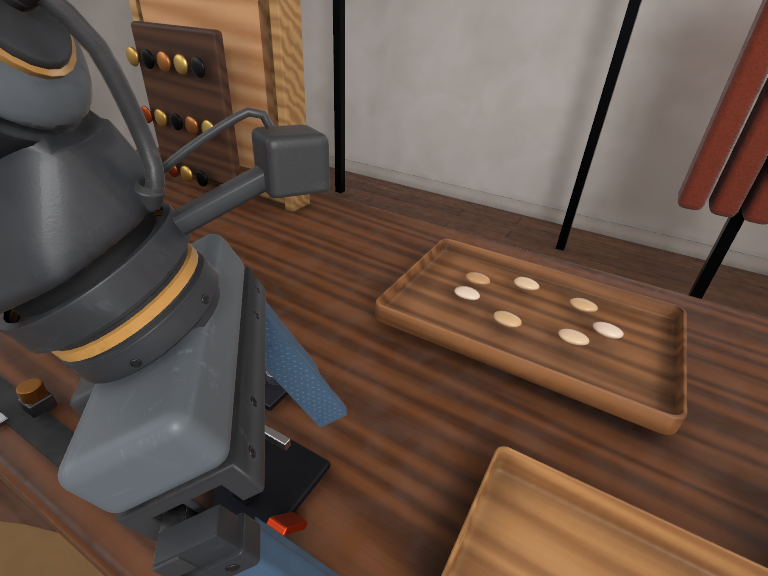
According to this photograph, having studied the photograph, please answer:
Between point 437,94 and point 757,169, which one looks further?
point 437,94

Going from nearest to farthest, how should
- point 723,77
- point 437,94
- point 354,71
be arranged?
point 723,77 < point 437,94 < point 354,71

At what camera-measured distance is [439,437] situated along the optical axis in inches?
24.64

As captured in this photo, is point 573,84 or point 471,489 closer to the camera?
point 471,489

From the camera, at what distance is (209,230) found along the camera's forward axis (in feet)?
3.693

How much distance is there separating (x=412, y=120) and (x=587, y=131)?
4.129 feet

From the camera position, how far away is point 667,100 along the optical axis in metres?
2.544

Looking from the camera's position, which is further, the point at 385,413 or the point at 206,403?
the point at 385,413

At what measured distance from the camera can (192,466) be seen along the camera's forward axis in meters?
0.141

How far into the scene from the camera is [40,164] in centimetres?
12.1

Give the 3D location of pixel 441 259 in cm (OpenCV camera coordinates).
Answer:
(13.1, -6.5, 100.1)

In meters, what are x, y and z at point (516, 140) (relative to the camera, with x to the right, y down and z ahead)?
(0.925, -1.030, 3.068)

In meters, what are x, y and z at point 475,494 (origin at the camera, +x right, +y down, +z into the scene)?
(0.116, 0.261, 0.556)

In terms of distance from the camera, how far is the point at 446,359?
0.763 m

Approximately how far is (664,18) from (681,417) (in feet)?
8.767

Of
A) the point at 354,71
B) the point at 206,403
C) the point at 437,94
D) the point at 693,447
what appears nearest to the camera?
the point at 206,403

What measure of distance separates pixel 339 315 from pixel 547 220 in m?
2.732

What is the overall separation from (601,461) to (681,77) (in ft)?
8.896

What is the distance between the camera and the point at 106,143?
0.140m

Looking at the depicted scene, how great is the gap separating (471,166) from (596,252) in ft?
3.617

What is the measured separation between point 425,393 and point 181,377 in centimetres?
58.1

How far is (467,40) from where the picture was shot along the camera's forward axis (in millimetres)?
2934

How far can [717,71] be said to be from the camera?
2.379 m
